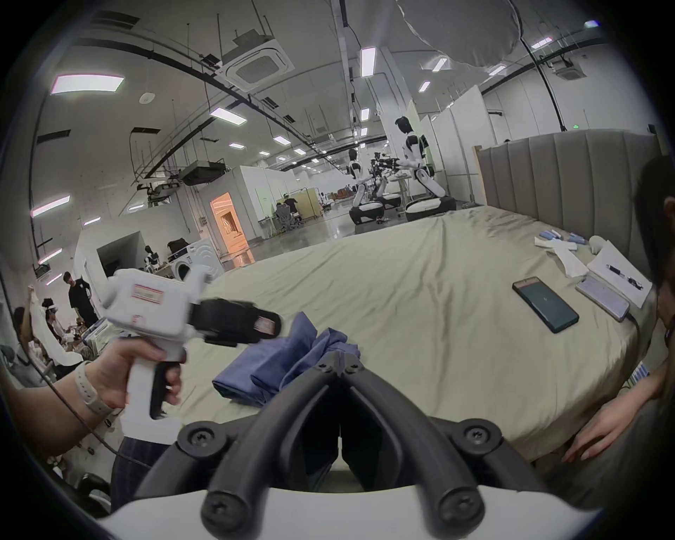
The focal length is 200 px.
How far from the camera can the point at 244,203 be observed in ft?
22.927

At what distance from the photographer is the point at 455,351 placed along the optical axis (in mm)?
259

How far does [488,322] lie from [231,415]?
469 mm

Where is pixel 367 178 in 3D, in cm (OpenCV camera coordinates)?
(60.6, -184.4, 370.9)

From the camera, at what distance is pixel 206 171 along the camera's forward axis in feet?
18.407

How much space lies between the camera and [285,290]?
700mm

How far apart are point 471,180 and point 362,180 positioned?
6.844 feet

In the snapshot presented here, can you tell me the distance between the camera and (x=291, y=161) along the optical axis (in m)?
7.597

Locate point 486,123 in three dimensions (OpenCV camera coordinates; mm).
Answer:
(1930, -1902, 1645)

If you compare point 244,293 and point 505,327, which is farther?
point 244,293

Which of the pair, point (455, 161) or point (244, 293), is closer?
point (244, 293)

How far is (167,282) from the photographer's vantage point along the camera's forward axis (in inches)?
7.13

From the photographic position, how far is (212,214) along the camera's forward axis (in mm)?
7104

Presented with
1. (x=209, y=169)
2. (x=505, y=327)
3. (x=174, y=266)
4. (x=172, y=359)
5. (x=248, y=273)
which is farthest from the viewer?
(x=209, y=169)

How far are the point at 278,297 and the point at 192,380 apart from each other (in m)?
0.383

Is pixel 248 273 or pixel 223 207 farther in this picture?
pixel 223 207

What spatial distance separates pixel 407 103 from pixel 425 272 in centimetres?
674.4

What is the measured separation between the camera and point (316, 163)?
7.434 m

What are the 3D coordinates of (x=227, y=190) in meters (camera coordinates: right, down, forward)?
(-4.379, -3.195, 6.797)

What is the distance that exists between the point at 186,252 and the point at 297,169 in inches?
258.55

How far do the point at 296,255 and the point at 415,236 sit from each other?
675 mm

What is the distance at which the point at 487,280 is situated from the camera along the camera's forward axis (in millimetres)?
378

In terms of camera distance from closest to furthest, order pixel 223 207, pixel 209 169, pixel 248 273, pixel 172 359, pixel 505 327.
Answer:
pixel 172 359
pixel 505 327
pixel 248 273
pixel 209 169
pixel 223 207
